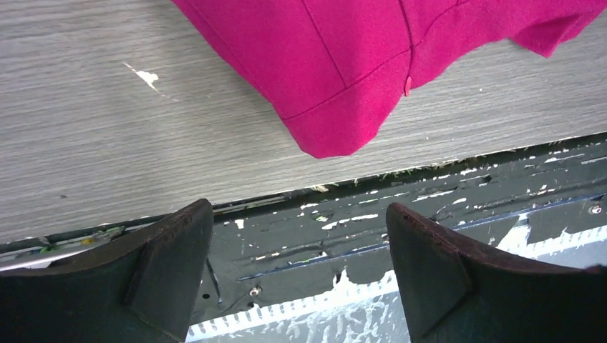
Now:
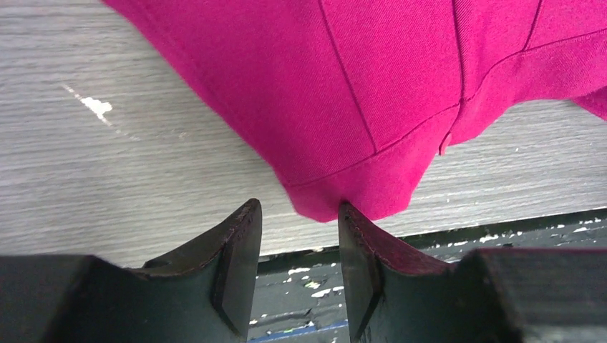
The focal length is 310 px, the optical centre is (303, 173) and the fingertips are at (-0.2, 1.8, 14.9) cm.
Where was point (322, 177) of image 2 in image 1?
[309, 109]
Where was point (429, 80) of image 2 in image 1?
[381, 30]
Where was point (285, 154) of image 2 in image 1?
[280, 91]
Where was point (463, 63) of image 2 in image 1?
[406, 15]
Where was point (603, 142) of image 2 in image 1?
[558, 78]
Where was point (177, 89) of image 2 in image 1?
[204, 59]
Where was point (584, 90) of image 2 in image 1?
[512, 31]
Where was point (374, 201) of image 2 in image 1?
[352, 131]
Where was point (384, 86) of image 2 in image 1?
[346, 36]
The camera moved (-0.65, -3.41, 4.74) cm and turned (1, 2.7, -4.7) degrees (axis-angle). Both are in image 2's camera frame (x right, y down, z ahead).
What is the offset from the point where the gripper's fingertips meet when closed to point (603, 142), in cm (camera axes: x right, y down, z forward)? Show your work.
Same point in image 1: (558, 78)
Lens distortion: small
With the camera's turn undone = (558, 78) rotated by (-1, -2.7, 4.7) degrees = (540, 107)
Shift in x = 540 - 603 = -63 px
Pixels from centre = 540 - 303 = 237 px
Depth = (focal length * move right - pixels from centre * move ahead) / shift = (310 * (-0.65) - 237 * 4.74) / (-63) = (-201.5 - 1123.38) / (-63) = -1324.88 / (-63) = 21.0 cm
Right of the camera ≈ 20.6 cm
Down from the camera ≈ -2.1 cm
Offset = (right, down, depth) - fingertips = (20.6, -2.1, 21.0) - (-0.2, 1.8, 14.9) = (20.8, -3.9, 6.1) cm
If I closed now, would that point be between the fingertips? no
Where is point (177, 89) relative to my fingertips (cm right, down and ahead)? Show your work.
Same point in image 1: (204, 59)
Lens distortion: small
With the camera's turn undone = (204, 59) rotated by (-1, -2.7, 4.7) degrees = (198, 55)
Shift in y = 55 - 89 = -34 px
Pixels from centre = 55 - 173 = -118 px
Depth = (focal length * move down - pixels from centre * move ahead) / shift = (310 * (-3.41) - (-118) * 4.74) / (-34) = (-1057.1 - (-559.32)) / (-34) = -497.78 / (-34) = 14.6 cm
Right of the camera = (x - centre x) * depth / focal length = (177 - 303) * 14.6 / 310 = -5.9 cm
Down from the camera = (y - centre y) * depth / focal length = (89 - 173) * 14.6 / 310 = -4.0 cm
Offset = (right, down, depth) - fingertips = (-5.9, -4.0, 14.6) - (-0.2, 1.8, 14.9) = (-5.7, -5.8, -0.3) cm
If I closed now, would that point be between the fingertips? no
